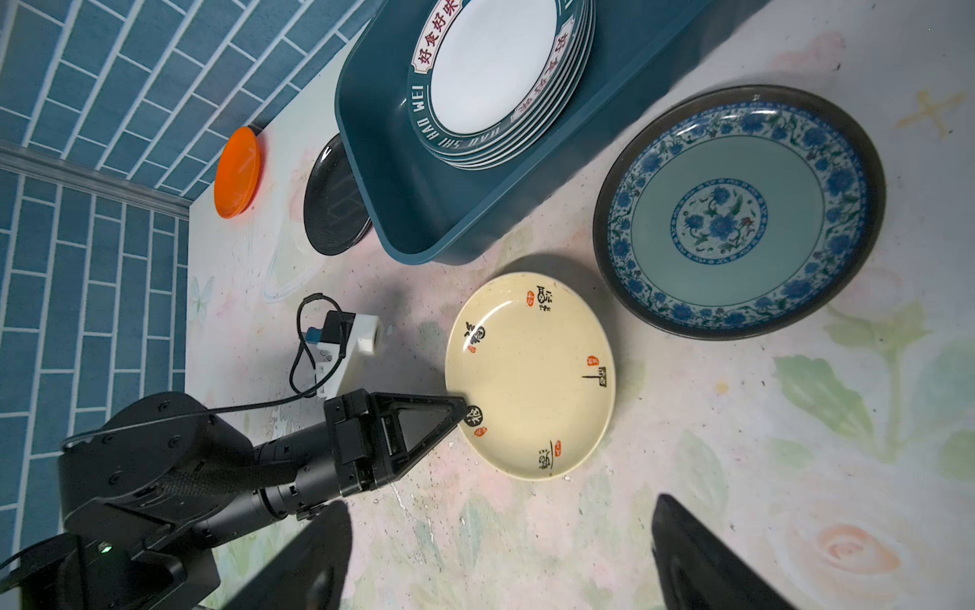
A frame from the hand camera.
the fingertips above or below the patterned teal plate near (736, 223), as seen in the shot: Below
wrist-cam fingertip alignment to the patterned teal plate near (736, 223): 0.159 meters right / 0.039 meters up
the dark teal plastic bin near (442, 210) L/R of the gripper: Left
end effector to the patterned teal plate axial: 0.162 meters
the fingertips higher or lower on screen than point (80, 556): Higher
